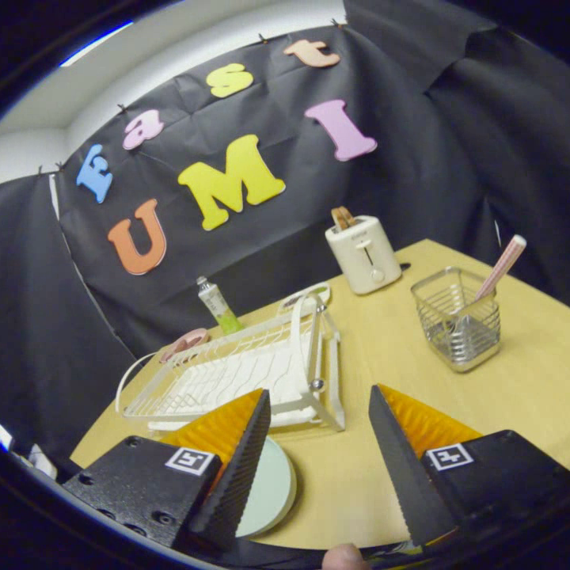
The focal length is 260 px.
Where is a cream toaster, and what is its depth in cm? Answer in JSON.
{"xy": [363, 253], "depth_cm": 53.0}
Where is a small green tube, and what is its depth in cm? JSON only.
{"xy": [217, 305], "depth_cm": 68.2}
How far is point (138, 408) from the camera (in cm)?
34.6
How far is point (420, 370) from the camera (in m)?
0.282
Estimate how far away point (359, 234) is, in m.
0.521
